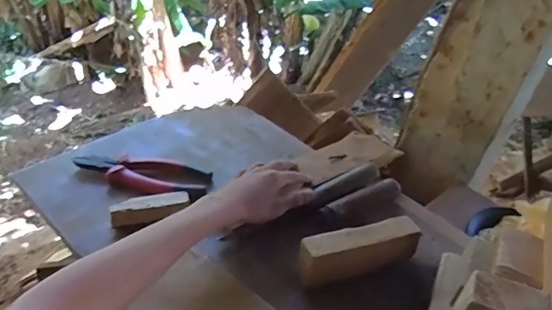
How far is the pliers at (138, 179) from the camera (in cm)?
58.5
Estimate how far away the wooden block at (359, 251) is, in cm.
48.4
